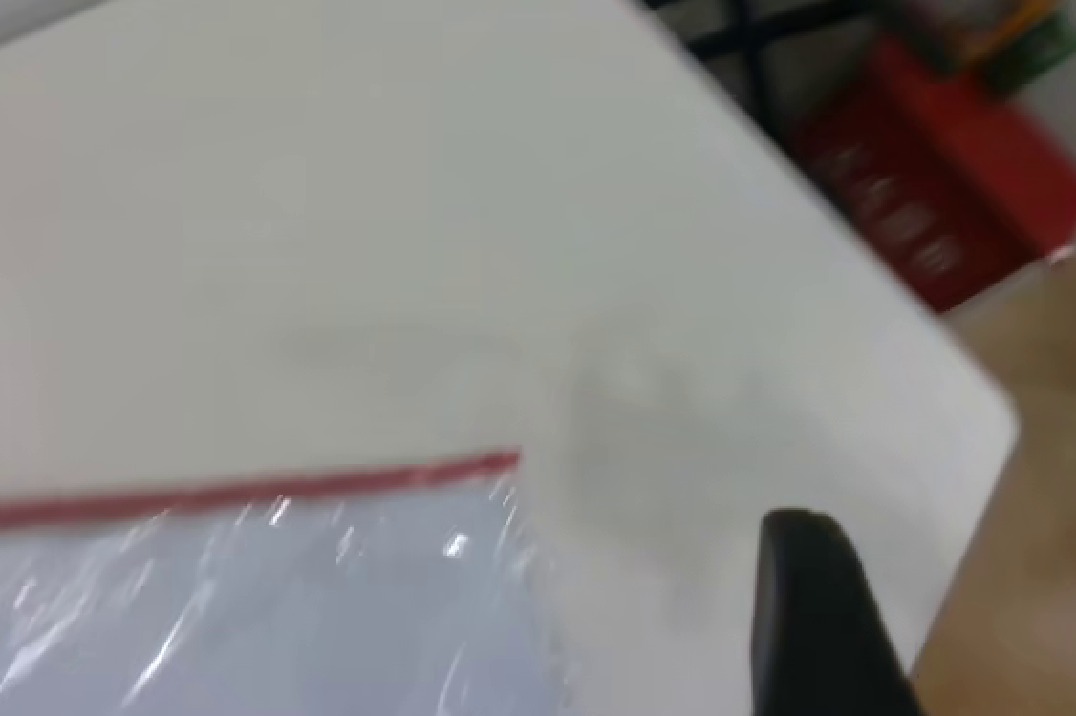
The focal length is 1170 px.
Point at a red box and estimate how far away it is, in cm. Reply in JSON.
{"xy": [933, 178], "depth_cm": 170.8}
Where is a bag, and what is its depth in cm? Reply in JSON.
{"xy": [224, 636], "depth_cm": 52.4}
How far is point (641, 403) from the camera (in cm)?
72.0
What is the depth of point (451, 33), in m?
0.78
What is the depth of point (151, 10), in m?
0.66
